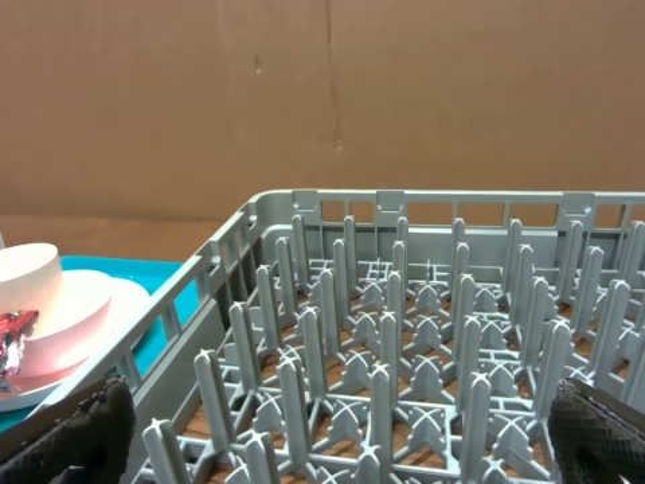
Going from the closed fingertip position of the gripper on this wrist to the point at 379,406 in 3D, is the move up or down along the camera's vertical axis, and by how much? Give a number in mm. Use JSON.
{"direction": "down", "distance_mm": 59}

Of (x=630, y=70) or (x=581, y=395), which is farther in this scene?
(x=630, y=70)

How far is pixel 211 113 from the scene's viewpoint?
0.62 meters

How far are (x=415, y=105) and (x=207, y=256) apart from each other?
0.33m

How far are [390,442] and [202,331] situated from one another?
0.566 feet

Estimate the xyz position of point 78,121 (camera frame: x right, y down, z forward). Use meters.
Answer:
(-0.382, -0.189, 0.695)

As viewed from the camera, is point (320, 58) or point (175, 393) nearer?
point (175, 393)

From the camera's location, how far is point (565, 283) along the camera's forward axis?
0.42 metres

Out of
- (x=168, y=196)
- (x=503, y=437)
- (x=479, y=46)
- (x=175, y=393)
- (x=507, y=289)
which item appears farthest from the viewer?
(x=168, y=196)

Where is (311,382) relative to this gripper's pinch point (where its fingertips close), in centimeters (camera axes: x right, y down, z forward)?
(-1.2, 6.8, 22.4)

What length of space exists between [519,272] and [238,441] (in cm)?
27.4

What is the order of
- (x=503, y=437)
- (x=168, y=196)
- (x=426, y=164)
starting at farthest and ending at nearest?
(x=168, y=196), (x=426, y=164), (x=503, y=437)

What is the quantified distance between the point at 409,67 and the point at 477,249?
24.0 cm

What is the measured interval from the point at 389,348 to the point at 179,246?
0.41 metres

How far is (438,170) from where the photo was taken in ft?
1.87

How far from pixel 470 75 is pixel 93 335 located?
1.590 feet

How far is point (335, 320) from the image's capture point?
36.9 centimetres

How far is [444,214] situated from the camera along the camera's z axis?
0.50 m

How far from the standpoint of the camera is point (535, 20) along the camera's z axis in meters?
0.47

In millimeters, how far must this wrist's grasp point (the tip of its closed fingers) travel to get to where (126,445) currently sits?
47

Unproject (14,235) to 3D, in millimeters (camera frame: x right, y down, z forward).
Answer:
(-489, -10, 707)

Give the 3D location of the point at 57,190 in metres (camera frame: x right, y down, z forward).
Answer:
(-0.459, -0.090, 0.770)

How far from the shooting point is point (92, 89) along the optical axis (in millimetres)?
663

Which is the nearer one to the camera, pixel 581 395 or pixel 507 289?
pixel 581 395

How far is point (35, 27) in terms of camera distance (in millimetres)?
647

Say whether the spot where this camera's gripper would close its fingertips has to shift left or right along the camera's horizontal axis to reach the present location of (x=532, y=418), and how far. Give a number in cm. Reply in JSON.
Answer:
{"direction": "right", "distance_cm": 14.0}

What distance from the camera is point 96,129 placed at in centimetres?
69.2
